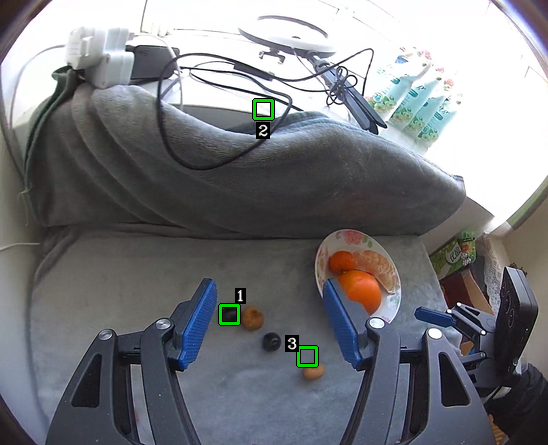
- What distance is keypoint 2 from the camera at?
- roughly 184 millimeters
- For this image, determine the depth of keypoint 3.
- roughly 240 millimeters
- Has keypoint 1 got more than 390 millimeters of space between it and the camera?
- no
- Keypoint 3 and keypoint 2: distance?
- roughly 298 millimeters
